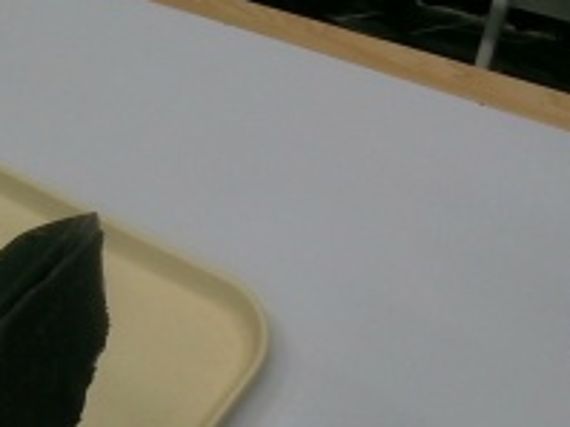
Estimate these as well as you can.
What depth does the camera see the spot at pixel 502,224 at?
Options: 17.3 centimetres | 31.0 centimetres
31.0 centimetres
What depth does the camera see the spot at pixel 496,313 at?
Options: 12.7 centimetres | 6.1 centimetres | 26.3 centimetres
26.3 centimetres
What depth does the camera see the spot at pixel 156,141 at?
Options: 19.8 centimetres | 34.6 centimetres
34.6 centimetres
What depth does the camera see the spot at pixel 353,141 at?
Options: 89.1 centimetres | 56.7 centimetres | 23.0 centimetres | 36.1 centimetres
36.1 centimetres
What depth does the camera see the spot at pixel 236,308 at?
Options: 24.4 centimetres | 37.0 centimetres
24.4 centimetres
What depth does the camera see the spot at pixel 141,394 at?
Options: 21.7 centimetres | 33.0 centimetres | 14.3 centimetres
21.7 centimetres
